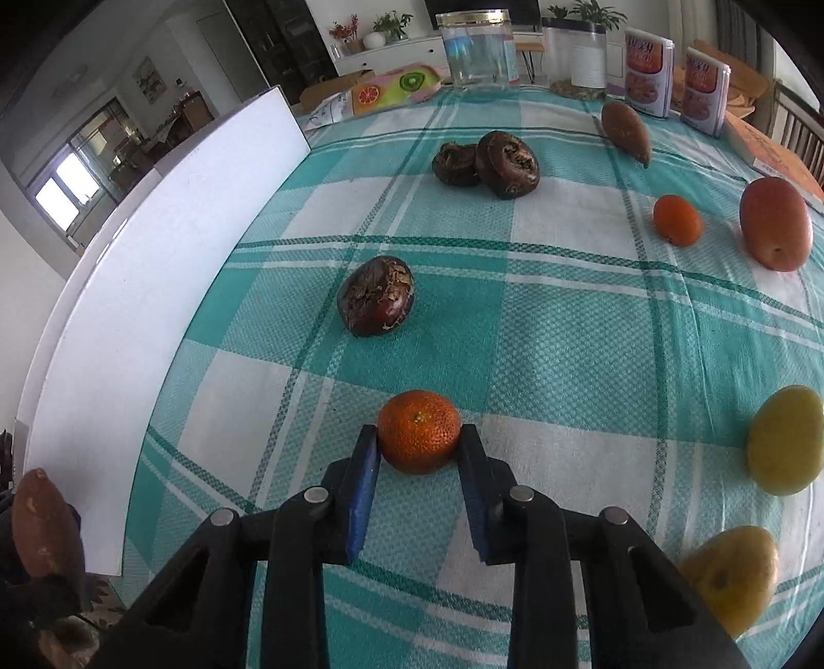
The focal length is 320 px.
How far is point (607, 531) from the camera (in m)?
0.060
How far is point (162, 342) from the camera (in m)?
0.185
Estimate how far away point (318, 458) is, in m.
0.137
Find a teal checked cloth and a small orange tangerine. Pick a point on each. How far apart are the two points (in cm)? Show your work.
Teal checked cloth: pixel (566, 335), depth ≈ 13.3 cm
Small orange tangerine: pixel (418, 438), depth ≈ 10.7 cm
Difference in the image plane ≈ 7.7 cm
Depth difference = 13.3 - 10.7 = 2.6 cm
Distance = sqrt(difference in the image plane^2 + depth difference^2) = sqrt(7.7^2 + 2.6^2) = 8.1 cm
